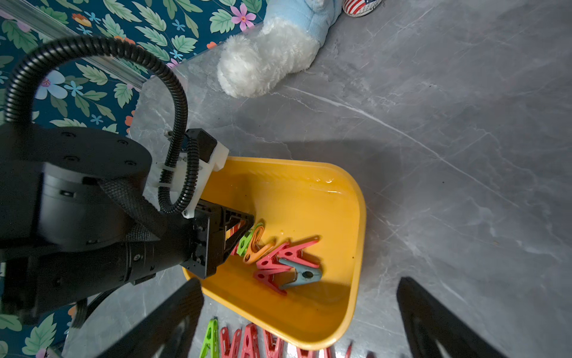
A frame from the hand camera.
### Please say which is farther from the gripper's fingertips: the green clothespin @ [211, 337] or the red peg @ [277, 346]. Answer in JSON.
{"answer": "green clothespin"}

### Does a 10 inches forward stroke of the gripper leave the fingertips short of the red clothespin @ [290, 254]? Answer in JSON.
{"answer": false}

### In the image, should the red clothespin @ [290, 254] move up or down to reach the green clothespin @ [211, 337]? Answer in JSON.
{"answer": "down"}

